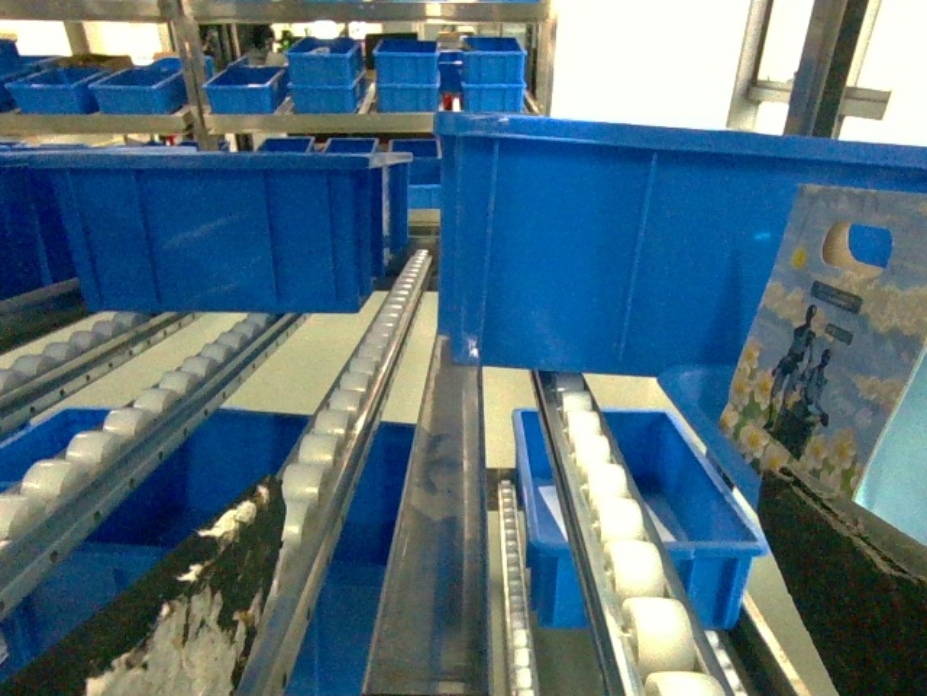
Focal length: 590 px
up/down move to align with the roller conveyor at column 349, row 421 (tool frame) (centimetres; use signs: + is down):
+17.1
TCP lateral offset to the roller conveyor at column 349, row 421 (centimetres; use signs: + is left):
+9.7
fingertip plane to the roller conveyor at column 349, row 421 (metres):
0.252
